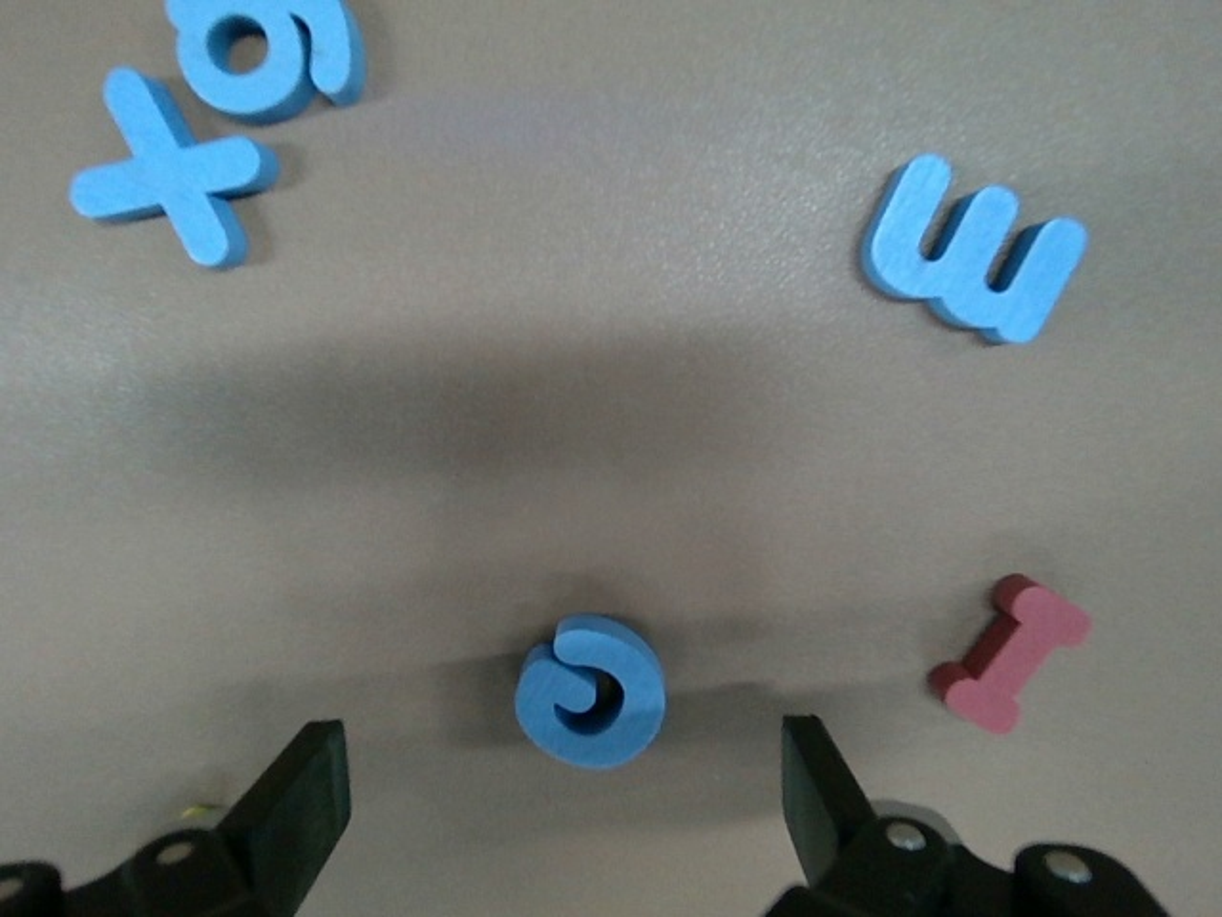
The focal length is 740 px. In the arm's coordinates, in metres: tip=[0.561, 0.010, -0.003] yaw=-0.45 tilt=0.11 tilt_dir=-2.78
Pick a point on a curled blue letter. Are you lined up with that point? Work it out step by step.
Curled blue letter: pixel (587, 725)
Where the gripper would land: (566, 730)
Offset right in the image ≈ 0.004 m
Offset up in the image ≈ 0.001 m
Image right, in the arm's axes = (cos(yaw), sin(yaw)) = (cos(-0.45), sin(-0.45)) = (0.900, -0.435)
Image up, in the arm's axes = (-sin(yaw), cos(yaw)) = (0.435, 0.900)
Move = offset right · image right + offset up · image up = 0.004 · (0.900, -0.435) + 0.001 · (0.435, 0.900) = (0.004, -0.001) m
New position = tip + move = (0.561, 0.010) + (0.004, -0.001) = (0.565, 0.009) m
Length of the move = √(0.004² + (-0.001)²) = 0.004 m
Lined up (within 0.02 m)? 0.004 < 0.02, so yes
